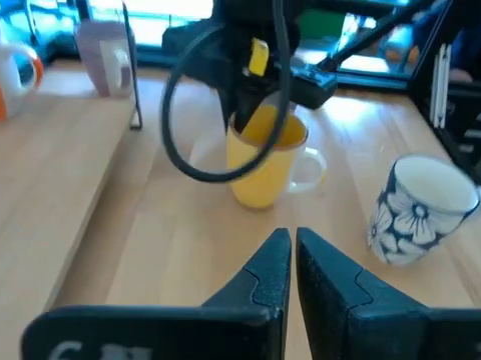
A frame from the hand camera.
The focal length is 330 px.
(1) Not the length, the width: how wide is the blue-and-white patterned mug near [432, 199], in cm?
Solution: 11.7
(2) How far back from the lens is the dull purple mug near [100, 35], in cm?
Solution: 48.7
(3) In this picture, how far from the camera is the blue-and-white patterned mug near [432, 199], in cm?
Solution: 31.7
